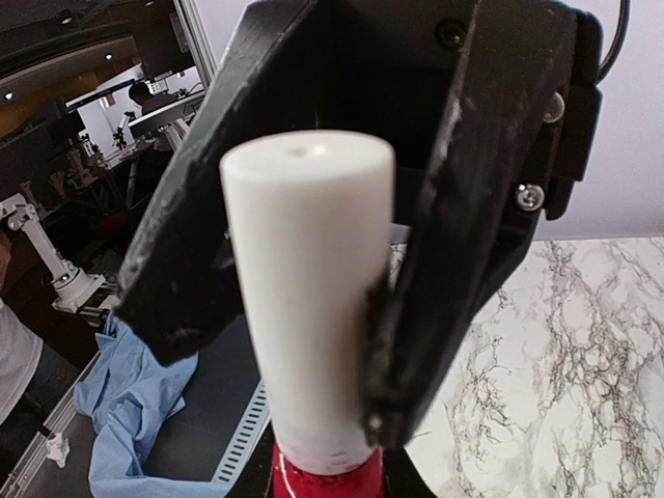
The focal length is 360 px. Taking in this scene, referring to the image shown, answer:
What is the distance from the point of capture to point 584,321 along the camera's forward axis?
1.462ft

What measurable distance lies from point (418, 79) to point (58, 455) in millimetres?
752

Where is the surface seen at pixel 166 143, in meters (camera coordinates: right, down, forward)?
(-1.517, -0.992, 3.160)

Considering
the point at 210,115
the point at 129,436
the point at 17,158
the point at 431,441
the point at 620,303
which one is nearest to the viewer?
the point at 210,115

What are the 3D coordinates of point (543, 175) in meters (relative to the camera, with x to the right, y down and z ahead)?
(0.054, -0.017, 0.075)

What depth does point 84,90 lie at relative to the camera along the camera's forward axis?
357.6 cm

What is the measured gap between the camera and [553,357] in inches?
16.49

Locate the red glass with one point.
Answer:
(321, 479)

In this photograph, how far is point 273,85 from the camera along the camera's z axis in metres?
0.06

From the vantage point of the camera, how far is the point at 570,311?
18.51 inches

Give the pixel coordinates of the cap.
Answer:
(307, 292)

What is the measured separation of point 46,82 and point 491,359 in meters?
4.98

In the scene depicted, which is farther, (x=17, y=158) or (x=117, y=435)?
(x=17, y=158)

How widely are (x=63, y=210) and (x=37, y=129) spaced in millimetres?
809

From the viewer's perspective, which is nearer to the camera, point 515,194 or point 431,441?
point 515,194

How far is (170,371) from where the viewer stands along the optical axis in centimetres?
54.1

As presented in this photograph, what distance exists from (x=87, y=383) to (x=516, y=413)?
0.75m

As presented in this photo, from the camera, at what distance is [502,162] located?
4.0 centimetres

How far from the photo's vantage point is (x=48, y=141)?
2.46 m
